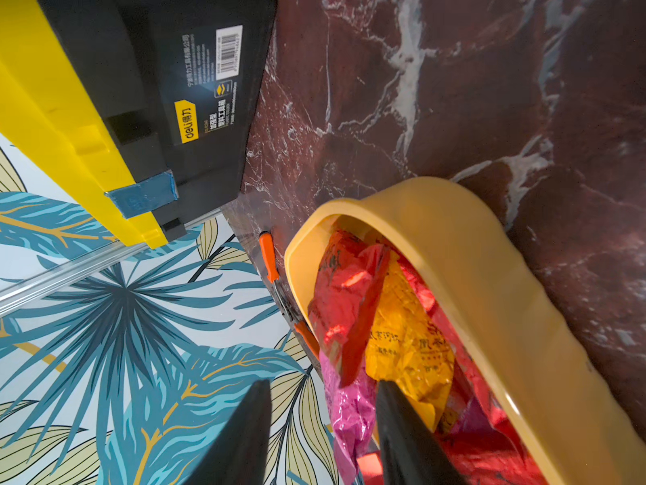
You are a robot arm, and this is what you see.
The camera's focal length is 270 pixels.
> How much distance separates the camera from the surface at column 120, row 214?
29 cm.
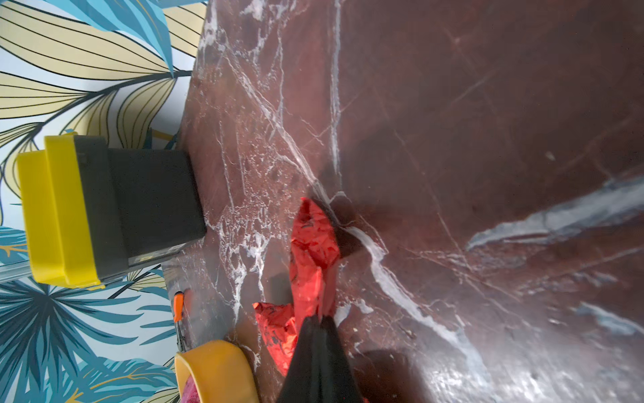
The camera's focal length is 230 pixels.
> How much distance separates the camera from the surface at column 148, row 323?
72 cm.
